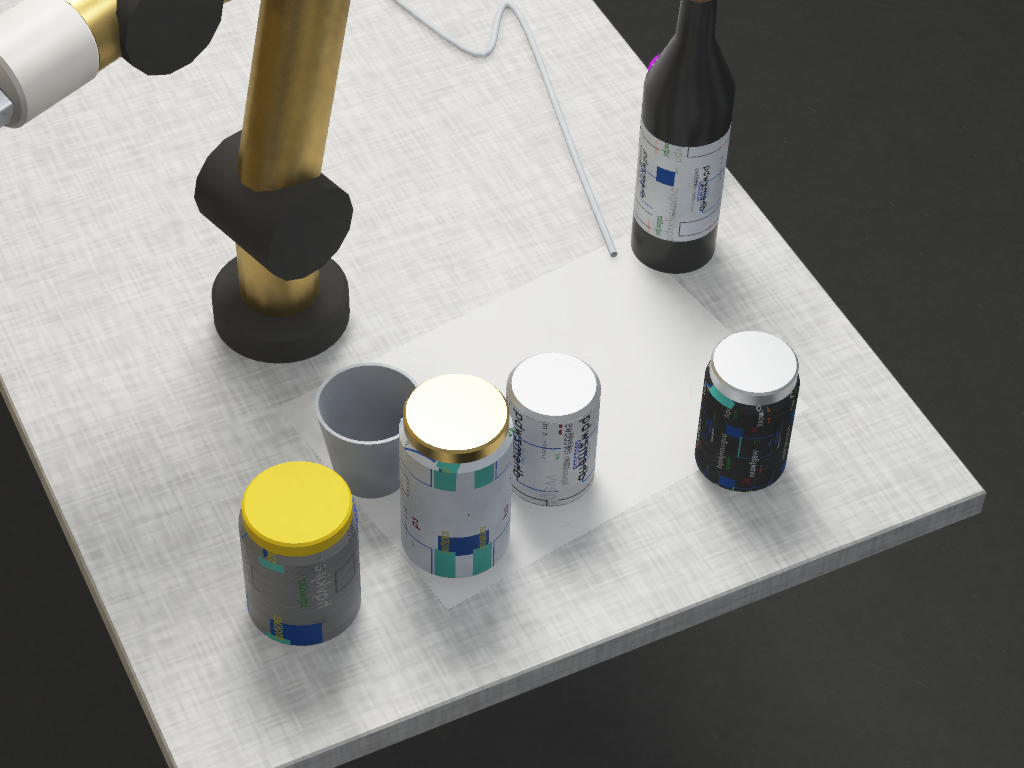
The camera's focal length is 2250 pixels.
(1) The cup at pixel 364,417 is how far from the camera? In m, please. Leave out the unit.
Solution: 1.83
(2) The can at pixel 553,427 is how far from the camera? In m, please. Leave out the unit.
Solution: 1.74
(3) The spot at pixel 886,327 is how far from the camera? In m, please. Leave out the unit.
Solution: 2.98
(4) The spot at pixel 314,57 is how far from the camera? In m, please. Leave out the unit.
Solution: 1.72
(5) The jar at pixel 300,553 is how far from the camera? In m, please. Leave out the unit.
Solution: 1.63
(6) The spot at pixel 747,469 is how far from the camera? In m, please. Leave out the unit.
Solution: 1.80
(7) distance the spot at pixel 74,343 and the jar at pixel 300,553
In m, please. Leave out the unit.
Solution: 0.40
